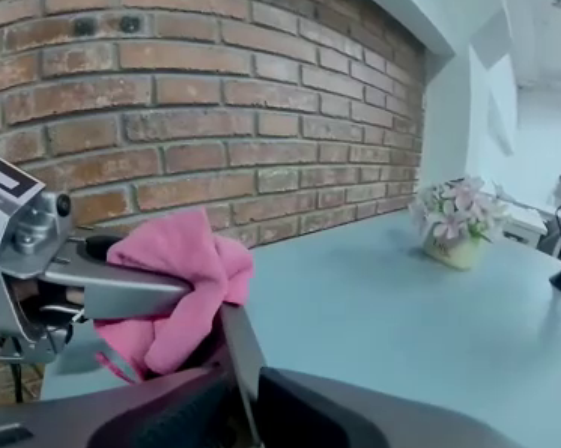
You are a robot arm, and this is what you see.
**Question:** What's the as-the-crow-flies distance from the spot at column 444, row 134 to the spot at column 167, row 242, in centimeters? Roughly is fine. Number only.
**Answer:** 107

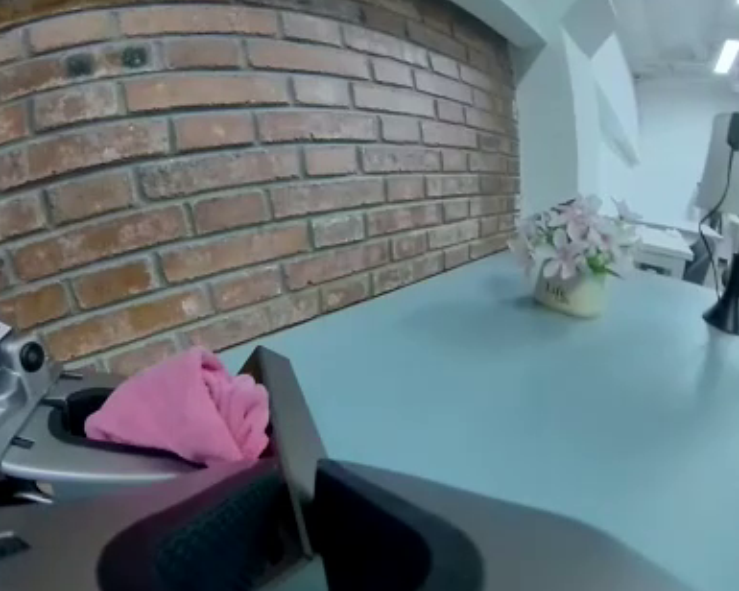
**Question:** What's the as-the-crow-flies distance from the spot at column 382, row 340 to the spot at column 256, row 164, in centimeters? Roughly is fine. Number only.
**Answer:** 32

